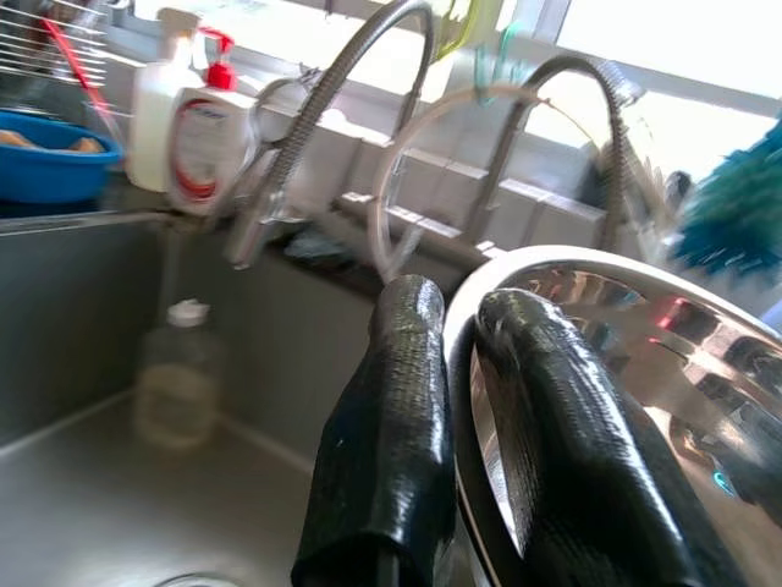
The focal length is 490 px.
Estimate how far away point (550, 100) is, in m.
0.400
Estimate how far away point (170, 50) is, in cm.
56.2
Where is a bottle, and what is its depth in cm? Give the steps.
Pixel: (177, 385)
Edge pixels: (142, 370), (219, 377)
Span in the image = √((219 − 142)² + (377 − 370)²) = 77 px
True span ≈ 7.9 cm
Depth = focal length × true span / span in the image = 490 × 7.9 / 77 = 50.3 cm
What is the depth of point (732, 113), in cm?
44.7
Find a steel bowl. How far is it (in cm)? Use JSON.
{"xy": [693, 357], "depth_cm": 16.6}
